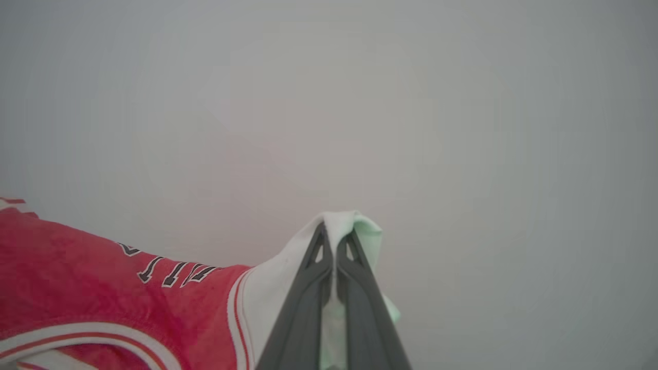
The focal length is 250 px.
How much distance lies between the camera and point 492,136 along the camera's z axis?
29.7 centimetres
